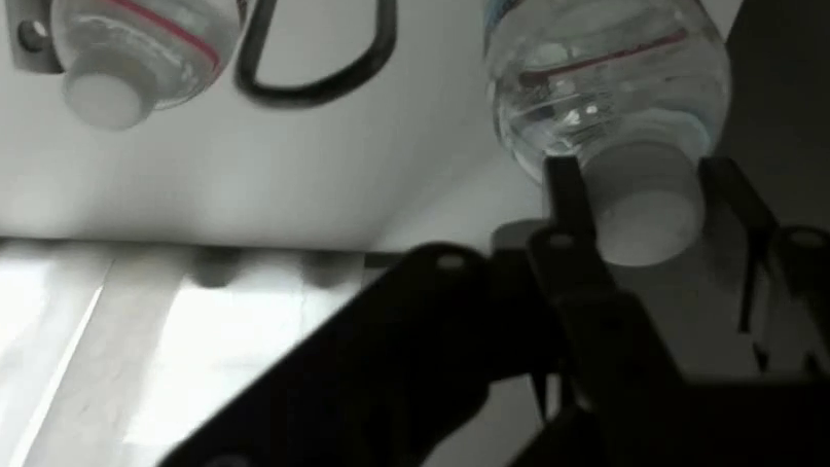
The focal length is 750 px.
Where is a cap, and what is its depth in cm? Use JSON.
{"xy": [640, 177], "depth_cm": 15.6}
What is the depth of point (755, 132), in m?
1.145
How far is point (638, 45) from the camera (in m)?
0.180
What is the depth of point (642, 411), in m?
0.079
